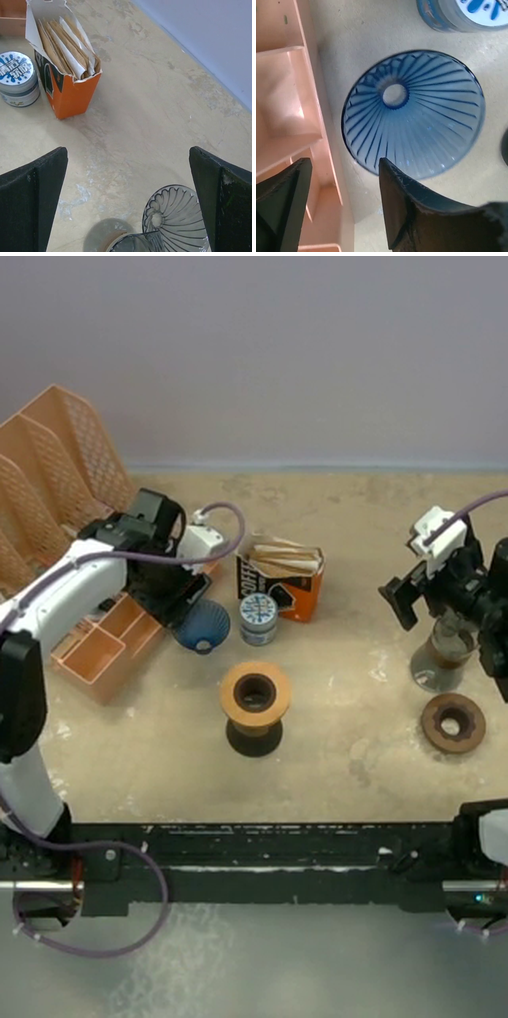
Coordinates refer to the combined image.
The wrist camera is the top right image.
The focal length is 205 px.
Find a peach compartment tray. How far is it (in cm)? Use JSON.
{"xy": [263, 105], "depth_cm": 18.9}
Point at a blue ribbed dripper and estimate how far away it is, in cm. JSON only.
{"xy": [413, 112], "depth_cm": 19.7}
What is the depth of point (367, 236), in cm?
30.1
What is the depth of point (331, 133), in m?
0.21
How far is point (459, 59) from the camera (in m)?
0.19
